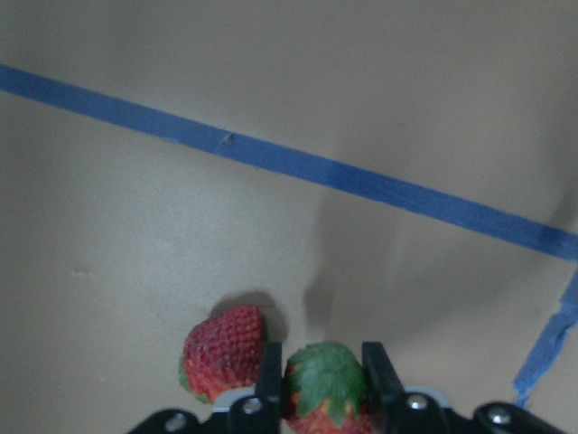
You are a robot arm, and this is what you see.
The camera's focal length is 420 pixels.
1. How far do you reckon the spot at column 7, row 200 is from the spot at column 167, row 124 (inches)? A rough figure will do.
The distance is about 3 inches.
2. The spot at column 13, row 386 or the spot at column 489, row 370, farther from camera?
That's the spot at column 13, row 386.
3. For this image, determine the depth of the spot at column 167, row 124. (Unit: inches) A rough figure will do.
That's 6 inches.
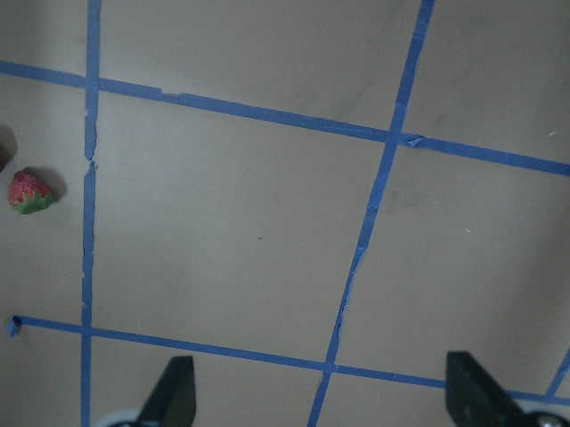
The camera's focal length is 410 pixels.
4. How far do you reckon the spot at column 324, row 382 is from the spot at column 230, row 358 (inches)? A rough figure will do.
The distance is about 4 inches.
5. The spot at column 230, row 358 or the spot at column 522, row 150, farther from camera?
That's the spot at column 230, row 358.
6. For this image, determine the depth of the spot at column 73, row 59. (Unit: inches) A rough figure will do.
That's 12 inches.
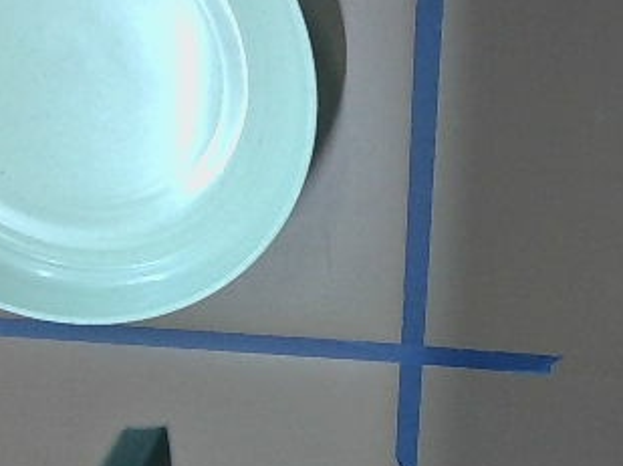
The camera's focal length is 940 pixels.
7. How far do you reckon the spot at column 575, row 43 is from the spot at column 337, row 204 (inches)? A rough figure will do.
The distance is about 4 inches.
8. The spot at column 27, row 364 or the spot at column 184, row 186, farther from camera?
That's the spot at column 27, row 364.
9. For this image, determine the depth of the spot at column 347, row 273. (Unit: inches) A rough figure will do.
That's 15 inches.
